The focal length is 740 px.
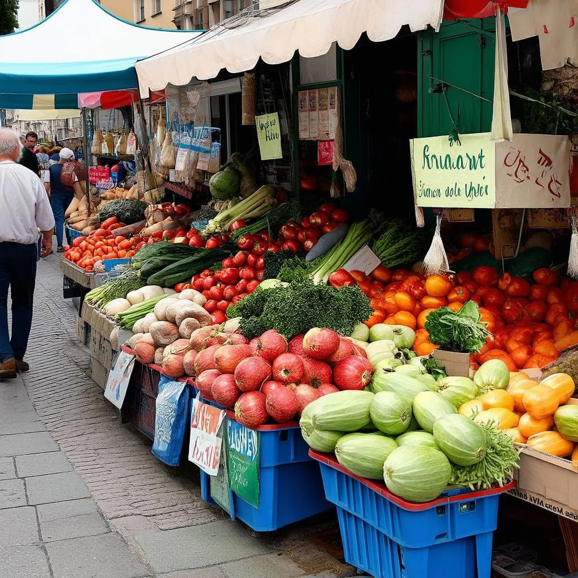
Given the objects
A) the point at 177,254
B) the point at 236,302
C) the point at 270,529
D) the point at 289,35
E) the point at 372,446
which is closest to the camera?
the point at 372,446

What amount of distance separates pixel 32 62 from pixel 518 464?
682 centimetres

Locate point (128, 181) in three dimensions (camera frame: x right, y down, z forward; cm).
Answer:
(-283, -190, 1316)

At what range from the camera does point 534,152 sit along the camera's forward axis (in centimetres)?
400

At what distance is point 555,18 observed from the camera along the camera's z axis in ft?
11.7

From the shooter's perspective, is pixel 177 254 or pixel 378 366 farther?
pixel 177 254

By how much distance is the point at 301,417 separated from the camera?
146 inches

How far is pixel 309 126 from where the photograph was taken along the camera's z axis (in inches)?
274

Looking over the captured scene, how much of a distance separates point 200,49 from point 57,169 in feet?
33.8

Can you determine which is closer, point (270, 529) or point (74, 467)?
point (270, 529)

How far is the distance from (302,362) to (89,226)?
8046 millimetres

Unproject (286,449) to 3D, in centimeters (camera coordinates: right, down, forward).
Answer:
(-1, 86, 396)

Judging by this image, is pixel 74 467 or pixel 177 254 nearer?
pixel 74 467

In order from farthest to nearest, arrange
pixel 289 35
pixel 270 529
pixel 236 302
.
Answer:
pixel 236 302
pixel 289 35
pixel 270 529

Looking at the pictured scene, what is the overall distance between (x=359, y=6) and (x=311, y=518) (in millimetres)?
3031

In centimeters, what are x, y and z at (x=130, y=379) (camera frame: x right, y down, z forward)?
(-123, 70, 577)

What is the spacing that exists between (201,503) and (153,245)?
3.58 metres

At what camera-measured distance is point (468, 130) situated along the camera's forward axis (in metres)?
5.02

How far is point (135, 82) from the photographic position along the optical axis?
304 inches

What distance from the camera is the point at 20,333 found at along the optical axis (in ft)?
24.6

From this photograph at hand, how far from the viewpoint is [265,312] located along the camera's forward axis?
468cm

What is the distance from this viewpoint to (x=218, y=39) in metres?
5.98

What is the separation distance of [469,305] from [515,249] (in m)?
1.16
